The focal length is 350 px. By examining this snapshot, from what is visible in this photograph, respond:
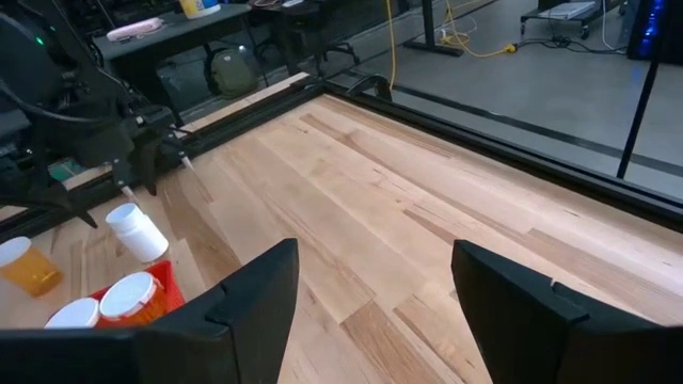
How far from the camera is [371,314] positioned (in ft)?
1.008

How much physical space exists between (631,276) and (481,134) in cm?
24.0

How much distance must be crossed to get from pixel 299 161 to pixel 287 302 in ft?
1.509

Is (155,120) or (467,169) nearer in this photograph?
(155,120)

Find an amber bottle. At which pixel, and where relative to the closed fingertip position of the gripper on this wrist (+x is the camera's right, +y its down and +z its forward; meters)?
(27,268), offset (-0.395, 0.072, 0.299)

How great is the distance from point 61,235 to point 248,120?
1.180 feet

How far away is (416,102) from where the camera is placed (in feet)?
8.503

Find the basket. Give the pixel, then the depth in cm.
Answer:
(169, 283), 32.0 cm

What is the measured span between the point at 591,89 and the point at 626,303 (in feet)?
8.197

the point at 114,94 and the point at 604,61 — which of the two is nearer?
the point at 114,94

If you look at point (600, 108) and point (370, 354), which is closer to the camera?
point (370, 354)

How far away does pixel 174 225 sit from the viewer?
0.484 m

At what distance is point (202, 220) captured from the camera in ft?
1.575

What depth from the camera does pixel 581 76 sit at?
7.796 feet

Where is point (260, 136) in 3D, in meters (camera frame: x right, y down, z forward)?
(-0.164, -0.106, 0.647)

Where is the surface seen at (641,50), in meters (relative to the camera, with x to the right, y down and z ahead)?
(2.016, -0.974, 2.350)

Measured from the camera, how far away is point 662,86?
206.3 centimetres

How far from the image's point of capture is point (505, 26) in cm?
338.8

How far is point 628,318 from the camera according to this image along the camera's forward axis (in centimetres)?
6.0
